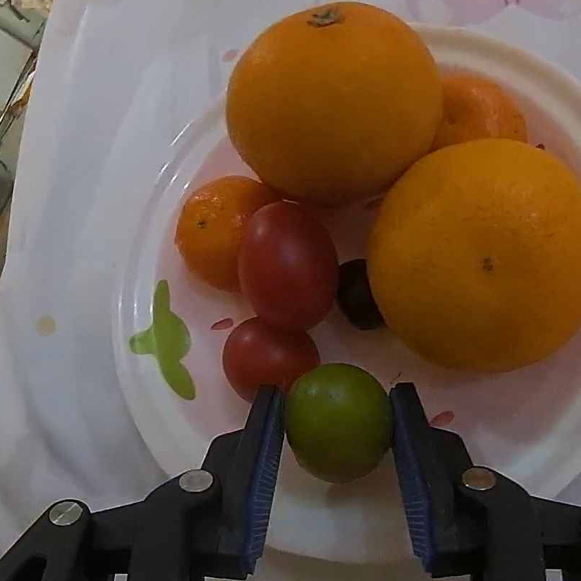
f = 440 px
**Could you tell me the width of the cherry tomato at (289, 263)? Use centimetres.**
3.0 cm

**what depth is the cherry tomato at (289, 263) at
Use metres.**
0.126 m

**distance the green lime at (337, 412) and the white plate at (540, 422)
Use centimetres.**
5.7 cm

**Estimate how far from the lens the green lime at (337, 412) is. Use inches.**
4.3 in

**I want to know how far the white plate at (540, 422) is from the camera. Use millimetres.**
110 mm

